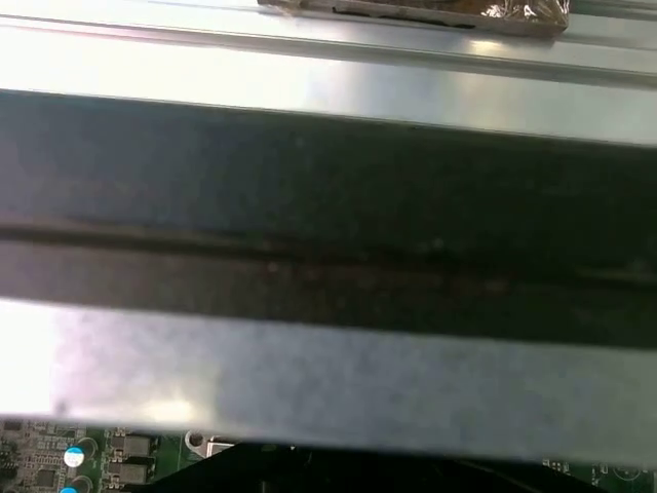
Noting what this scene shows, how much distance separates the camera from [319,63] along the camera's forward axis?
210 mm

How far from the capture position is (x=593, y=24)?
214 millimetres

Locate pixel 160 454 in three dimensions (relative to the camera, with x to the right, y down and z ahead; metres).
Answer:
(-0.067, 0.082, 0.164)

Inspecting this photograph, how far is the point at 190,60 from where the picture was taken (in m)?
0.208

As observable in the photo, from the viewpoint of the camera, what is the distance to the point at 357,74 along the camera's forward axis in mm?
210

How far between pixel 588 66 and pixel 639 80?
1.10 inches

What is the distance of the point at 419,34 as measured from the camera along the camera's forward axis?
212mm

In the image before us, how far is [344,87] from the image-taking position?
0.686 ft

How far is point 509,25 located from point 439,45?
3.6 centimetres

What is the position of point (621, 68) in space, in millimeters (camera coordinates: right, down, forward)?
(156, -96, 213)

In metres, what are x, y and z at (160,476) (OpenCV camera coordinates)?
(-0.067, 0.091, 0.163)

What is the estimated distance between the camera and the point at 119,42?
0.207 m

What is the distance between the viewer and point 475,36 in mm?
212

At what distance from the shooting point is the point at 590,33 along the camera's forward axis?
0.214 m

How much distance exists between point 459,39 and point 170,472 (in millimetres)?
245

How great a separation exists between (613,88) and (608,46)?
2.3 centimetres

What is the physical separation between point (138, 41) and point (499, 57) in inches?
7.39

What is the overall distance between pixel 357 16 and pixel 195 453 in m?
0.221
